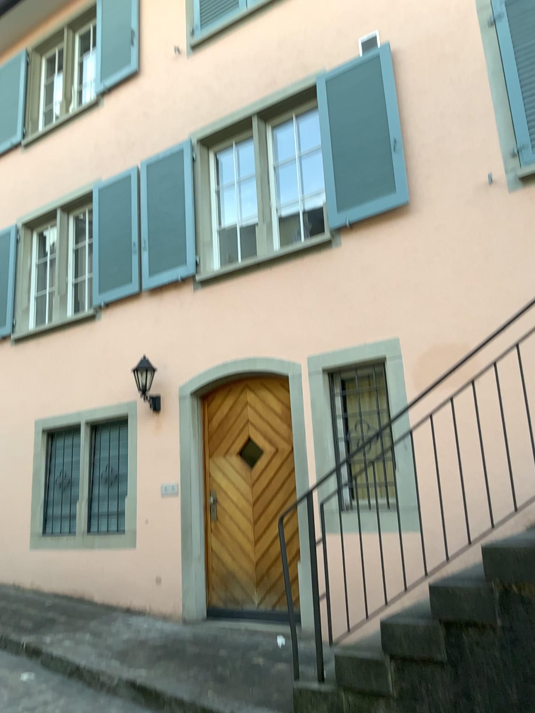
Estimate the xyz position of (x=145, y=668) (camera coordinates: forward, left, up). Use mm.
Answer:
(3957, 820, -2081)

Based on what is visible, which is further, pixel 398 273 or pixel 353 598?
pixel 398 273

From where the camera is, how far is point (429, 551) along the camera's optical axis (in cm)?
412

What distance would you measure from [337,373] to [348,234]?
115 centimetres

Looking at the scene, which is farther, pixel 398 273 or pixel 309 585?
pixel 398 273

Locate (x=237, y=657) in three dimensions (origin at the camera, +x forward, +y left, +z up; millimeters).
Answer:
(4102, 218, -2081)

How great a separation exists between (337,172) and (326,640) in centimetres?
348

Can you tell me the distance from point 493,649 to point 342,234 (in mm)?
3220

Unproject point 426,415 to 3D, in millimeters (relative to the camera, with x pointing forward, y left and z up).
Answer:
(4301, -1136, -436)

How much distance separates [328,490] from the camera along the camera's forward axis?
461 centimetres

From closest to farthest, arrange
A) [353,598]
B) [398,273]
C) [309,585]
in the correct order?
1. [309,585]
2. [353,598]
3. [398,273]

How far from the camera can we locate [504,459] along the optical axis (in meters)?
3.93

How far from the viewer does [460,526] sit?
4.03 meters

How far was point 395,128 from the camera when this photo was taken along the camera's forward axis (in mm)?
4762

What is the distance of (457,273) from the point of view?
435 cm

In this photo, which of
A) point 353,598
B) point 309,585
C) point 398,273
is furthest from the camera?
point 398,273

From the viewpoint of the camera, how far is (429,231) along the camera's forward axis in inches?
178

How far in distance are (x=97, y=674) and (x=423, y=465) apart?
2614mm

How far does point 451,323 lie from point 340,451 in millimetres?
1324

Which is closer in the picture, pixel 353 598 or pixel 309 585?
pixel 309 585

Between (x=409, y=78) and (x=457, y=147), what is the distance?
0.74 metres

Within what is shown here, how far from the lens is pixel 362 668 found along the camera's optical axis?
3057 mm

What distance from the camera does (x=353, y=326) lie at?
4.75 meters
